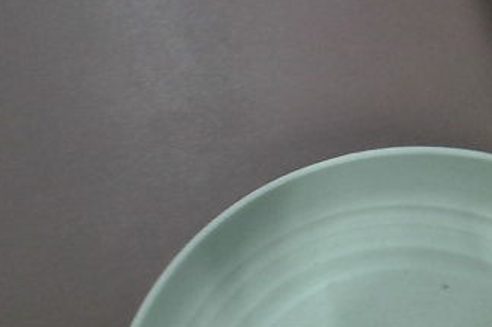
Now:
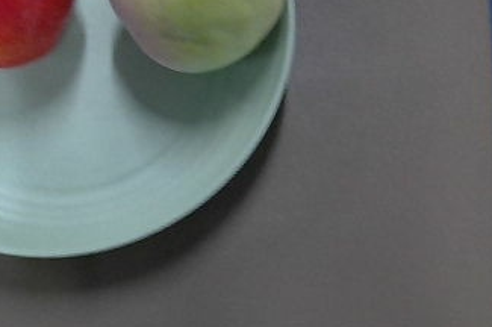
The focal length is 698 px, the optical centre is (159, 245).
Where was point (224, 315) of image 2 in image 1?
out of view
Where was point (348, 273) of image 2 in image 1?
out of view
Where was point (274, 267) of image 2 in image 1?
out of view
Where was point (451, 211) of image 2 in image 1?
out of view
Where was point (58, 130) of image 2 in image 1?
out of view
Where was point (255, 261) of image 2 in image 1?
out of view
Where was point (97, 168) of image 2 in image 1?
out of view
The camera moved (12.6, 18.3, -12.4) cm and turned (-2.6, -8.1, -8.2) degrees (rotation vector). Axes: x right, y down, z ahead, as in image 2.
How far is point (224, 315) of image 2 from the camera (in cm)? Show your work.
Same point in image 1: out of view, so can't triangulate
Depth by eye: about 34.3 cm
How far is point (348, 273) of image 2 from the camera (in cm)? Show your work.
Same point in image 1: out of view, so can't triangulate
Depth by eye: about 34.1 cm
